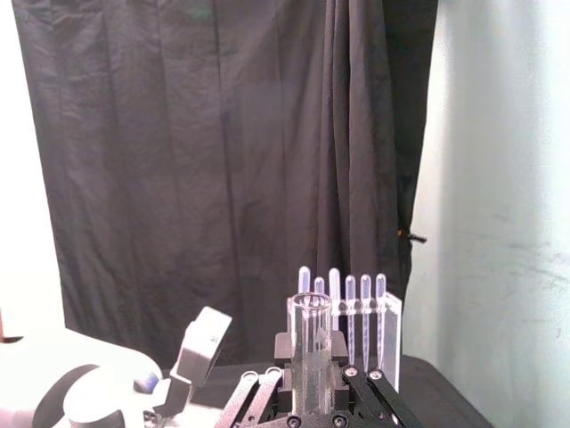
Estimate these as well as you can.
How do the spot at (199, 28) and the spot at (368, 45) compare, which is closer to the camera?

the spot at (368, 45)

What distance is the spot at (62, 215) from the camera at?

1220 mm

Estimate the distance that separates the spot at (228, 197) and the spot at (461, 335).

852 mm

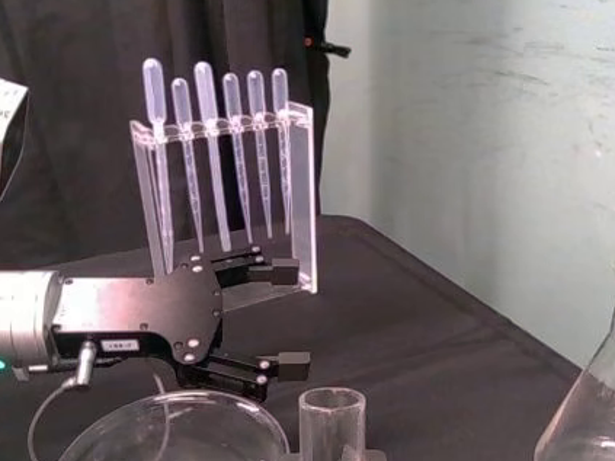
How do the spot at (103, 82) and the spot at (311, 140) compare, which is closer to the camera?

the spot at (311, 140)

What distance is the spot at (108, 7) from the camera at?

1027 mm

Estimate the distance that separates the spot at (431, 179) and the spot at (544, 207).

304 mm

